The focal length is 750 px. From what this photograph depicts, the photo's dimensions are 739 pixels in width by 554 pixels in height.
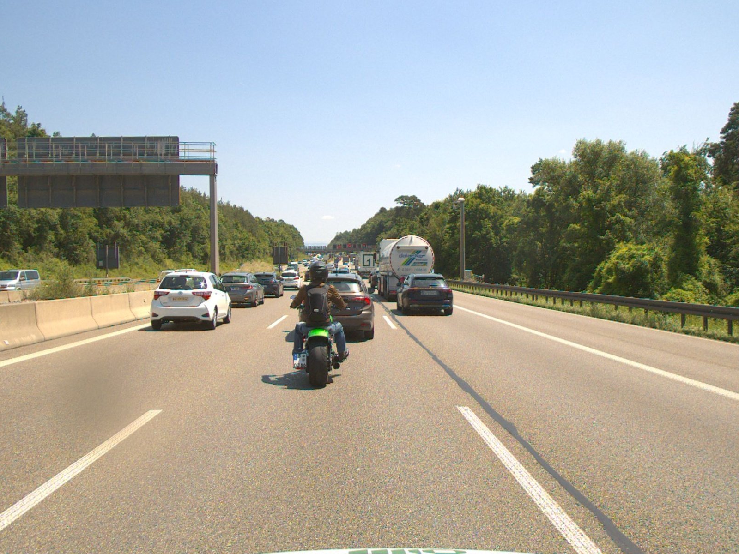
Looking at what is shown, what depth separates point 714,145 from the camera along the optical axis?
7700 centimetres

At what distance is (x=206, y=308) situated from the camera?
19185mm

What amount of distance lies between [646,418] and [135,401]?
5.87m

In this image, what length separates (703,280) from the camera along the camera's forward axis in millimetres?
50094

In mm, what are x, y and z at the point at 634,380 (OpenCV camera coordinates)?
(3897, 1448, 10980)

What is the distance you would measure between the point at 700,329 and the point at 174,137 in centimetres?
3335

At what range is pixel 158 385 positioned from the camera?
1017cm

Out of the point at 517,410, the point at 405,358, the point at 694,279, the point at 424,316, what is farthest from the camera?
the point at 694,279

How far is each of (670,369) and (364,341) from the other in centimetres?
691

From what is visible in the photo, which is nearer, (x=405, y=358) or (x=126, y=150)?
(x=405, y=358)

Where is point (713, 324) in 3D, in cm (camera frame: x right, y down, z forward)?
(1015, 134, 2202)

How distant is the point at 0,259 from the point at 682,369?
70341mm

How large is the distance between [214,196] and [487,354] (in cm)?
3207

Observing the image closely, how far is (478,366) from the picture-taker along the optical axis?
493 inches

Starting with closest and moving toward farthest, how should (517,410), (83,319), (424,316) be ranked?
1. (517,410)
2. (83,319)
3. (424,316)

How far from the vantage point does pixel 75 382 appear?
10.5 m

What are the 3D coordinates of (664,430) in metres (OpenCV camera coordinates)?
(2.98, 1.48, 7.56)

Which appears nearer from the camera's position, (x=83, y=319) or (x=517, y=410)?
(x=517, y=410)

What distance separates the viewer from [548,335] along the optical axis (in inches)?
735

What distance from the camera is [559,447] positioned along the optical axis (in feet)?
22.4

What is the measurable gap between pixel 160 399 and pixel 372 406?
8.60 feet

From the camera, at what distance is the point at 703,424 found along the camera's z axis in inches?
303
